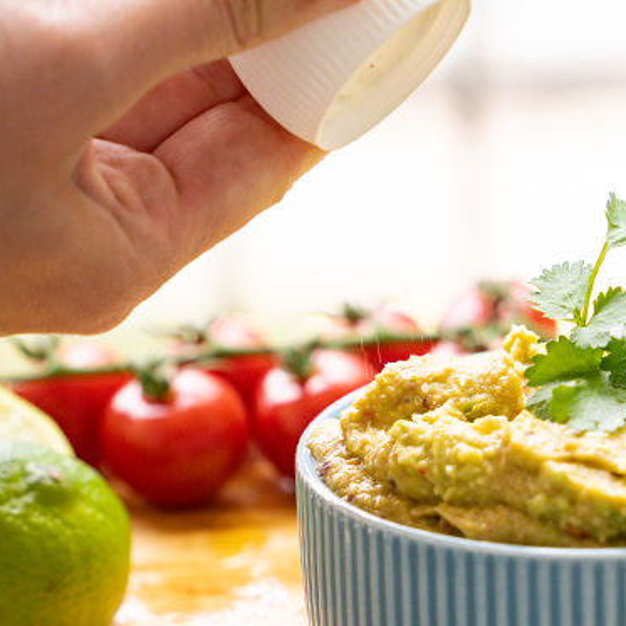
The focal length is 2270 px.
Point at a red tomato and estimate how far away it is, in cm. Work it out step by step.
Position in the image: (177, 438)
Edge pixels: (103, 459), (245, 418)
Size in pixels = sqrt((245 - 103)^2 + (459 - 418)^2) = 148 px
True size ≈ 3.4 cm
Depth = focal length * true size / size in pixels = 2270 * 3.4 / 148 = 52.1 cm
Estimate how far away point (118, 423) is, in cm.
52.4
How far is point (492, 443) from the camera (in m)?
0.376
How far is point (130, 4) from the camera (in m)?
0.360
